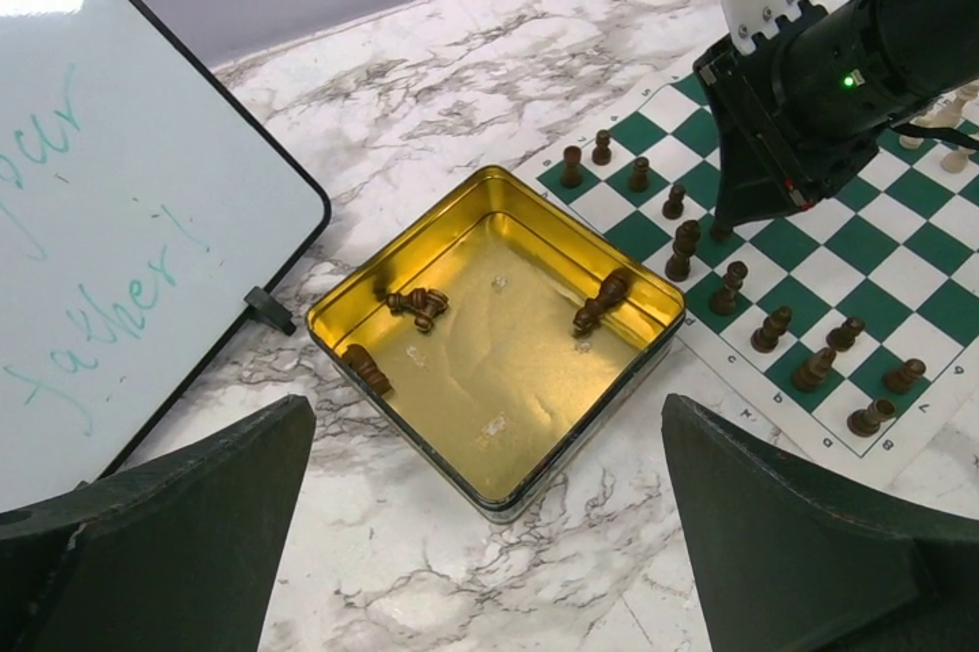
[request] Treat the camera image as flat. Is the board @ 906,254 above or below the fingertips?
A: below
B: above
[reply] B
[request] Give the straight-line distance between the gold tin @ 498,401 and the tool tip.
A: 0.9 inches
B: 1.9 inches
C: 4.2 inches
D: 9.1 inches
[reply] D
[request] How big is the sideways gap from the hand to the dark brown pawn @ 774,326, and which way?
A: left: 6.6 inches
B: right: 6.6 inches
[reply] B
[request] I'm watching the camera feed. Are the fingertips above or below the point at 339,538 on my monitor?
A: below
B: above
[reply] B
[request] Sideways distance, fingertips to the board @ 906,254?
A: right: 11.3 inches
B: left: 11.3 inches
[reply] A
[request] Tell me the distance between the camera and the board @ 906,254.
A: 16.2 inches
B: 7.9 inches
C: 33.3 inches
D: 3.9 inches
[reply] A
